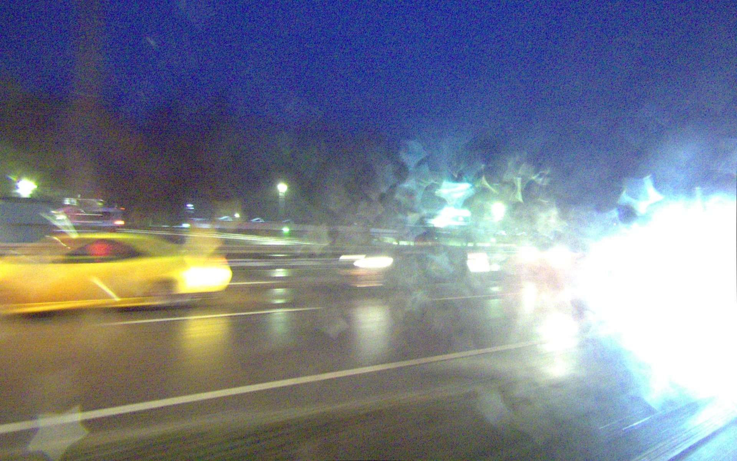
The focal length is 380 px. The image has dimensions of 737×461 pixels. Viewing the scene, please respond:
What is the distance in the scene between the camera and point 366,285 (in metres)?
9.23

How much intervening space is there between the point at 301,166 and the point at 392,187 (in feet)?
86.5

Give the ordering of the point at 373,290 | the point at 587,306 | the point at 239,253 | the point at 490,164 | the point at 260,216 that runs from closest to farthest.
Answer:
1. the point at 587,306
2. the point at 373,290
3. the point at 239,253
4. the point at 490,164
5. the point at 260,216

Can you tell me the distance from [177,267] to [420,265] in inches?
214

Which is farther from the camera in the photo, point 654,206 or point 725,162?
point 654,206

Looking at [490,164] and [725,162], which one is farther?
[490,164]

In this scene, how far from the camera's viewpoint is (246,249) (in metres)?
13.8

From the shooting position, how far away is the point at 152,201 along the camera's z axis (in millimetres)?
24493

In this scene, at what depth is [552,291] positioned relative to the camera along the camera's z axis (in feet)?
10.6

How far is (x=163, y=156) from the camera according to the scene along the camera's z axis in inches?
960

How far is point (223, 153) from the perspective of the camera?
45524 millimetres

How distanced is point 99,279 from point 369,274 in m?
5.27

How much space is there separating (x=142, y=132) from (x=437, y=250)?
24208 millimetres

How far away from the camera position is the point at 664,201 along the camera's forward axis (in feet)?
175

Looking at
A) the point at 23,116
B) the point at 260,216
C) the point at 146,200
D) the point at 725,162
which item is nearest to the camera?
the point at 146,200

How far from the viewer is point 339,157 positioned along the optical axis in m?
32.7

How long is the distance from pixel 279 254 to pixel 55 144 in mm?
40461

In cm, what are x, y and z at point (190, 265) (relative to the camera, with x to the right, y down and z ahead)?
(-328, 56, 685)

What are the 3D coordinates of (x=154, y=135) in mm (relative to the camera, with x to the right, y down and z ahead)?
(-13468, -5859, 23438)

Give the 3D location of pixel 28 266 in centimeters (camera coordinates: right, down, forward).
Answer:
(-521, 49, 576)

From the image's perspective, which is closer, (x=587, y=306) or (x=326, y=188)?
(x=587, y=306)

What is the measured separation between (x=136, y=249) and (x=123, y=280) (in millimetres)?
521

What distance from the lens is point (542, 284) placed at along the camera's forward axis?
10.9ft
